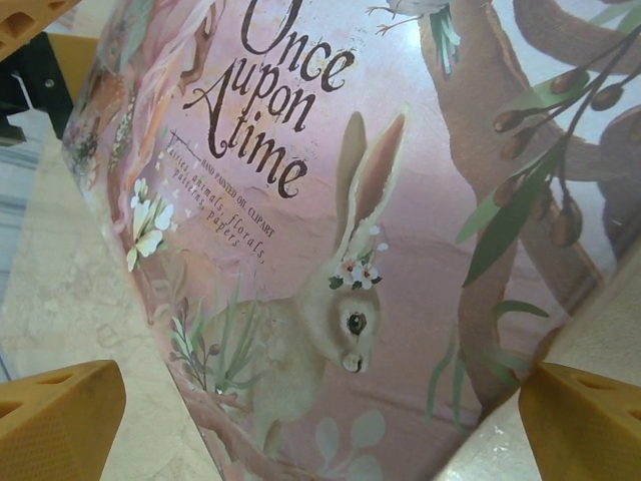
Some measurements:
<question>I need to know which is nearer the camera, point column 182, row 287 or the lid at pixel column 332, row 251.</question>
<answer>The lid at pixel column 332, row 251.</answer>
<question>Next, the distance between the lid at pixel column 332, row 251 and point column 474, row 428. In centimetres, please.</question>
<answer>4.7 centimetres.</answer>
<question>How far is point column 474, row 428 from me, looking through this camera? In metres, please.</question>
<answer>0.075 metres.</answer>
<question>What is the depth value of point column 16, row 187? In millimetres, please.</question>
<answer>593 millimetres.</answer>
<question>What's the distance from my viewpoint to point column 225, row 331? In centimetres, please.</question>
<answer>11.6 centimetres.</answer>
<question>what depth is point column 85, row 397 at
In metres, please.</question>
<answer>0.082 metres.</answer>
